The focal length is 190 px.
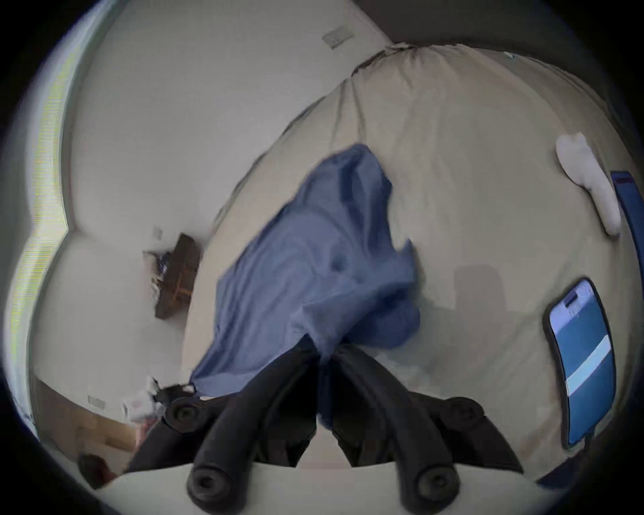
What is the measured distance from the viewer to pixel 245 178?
1.180 metres

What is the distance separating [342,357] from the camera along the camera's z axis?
7.8cm

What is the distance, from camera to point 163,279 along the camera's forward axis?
122.6 centimetres

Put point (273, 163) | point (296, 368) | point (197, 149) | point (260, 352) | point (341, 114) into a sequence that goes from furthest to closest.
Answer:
point (197, 149) > point (273, 163) > point (341, 114) > point (260, 352) > point (296, 368)

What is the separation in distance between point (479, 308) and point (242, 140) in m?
1.408

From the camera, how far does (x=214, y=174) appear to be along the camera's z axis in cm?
119.3

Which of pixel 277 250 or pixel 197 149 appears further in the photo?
pixel 197 149

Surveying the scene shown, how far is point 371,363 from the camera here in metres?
0.073

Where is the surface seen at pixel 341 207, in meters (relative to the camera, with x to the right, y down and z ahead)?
(0.031, -0.080, 0.294)

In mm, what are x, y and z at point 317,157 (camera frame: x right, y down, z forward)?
(-14, -296, 511)

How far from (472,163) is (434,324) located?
8.50 inches

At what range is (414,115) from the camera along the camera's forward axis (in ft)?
0.964

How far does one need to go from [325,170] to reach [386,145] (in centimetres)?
13.6

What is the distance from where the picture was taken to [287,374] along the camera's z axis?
0.223ft

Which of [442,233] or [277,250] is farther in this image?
[277,250]

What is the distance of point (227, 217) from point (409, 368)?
1234mm

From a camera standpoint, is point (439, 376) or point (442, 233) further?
point (442, 233)

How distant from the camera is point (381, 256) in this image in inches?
8.97

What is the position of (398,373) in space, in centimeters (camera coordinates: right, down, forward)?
(8.3, 12.4, 17.0)

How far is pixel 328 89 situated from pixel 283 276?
1.177 metres

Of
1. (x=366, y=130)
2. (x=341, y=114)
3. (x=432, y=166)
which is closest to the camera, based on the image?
(x=432, y=166)

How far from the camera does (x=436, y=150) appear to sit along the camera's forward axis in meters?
0.234

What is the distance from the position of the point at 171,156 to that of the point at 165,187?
303mm
